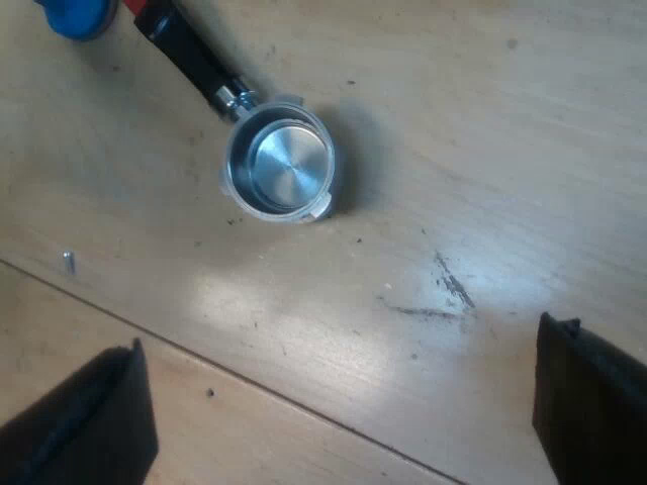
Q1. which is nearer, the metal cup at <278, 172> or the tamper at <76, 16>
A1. The metal cup is closest.

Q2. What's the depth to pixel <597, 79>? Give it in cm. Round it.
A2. It's about 29 cm away.

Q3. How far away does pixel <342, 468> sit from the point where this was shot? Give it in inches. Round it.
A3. 13 in, roughly.

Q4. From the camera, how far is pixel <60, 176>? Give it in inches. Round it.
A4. 16 in from the camera.

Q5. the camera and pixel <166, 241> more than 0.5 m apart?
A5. no

